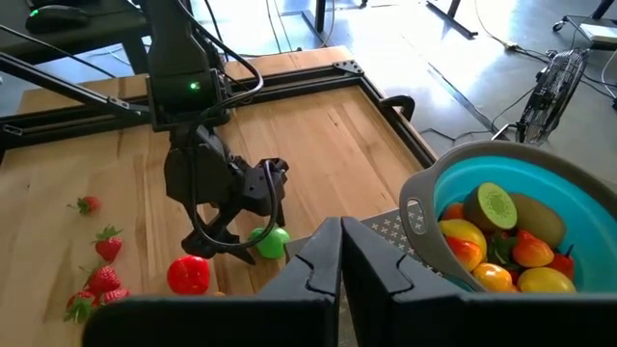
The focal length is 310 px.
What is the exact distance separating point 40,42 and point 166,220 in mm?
527

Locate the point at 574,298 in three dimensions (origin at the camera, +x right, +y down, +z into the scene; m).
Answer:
(0.029, 0.014, 0.035)

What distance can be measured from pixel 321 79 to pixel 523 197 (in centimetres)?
53.4

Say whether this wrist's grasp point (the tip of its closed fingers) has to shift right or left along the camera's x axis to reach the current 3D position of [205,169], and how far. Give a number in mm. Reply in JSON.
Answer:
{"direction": "left", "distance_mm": 118}

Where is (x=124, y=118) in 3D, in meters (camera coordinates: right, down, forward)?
(-0.374, -0.107, 0.607)

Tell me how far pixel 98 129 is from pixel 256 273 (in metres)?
0.437

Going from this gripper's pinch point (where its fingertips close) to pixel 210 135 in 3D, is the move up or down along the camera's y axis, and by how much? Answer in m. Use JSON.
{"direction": "up", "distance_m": 0.058}

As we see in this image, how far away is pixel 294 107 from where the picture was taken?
0.693 metres

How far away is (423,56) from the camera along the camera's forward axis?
8.576ft

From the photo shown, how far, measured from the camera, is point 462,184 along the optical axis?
13.35 inches

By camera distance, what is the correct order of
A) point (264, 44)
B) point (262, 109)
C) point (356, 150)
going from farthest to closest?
1. point (264, 44)
2. point (262, 109)
3. point (356, 150)

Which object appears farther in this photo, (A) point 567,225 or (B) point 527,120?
(B) point 527,120

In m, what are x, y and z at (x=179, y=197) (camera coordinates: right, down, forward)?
(-0.133, 0.024, 0.306)

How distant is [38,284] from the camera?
1.359ft

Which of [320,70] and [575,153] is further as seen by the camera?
[575,153]

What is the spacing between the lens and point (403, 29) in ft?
9.509

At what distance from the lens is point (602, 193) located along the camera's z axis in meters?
0.304

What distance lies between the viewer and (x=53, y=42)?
690 mm

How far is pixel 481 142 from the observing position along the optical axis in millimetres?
335

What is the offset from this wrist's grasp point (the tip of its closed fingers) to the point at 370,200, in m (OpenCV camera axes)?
(0.085, 0.030, 0.432)

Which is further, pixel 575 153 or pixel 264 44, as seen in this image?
pixel 264 44

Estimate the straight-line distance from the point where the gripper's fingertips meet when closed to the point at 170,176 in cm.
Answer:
24.1

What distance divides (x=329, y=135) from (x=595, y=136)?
234.3cm

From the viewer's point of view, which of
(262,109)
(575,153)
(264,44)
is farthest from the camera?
(264,44)

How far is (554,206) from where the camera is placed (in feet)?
1.080

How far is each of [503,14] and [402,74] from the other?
1.776 m

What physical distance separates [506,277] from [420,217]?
3.41 inches
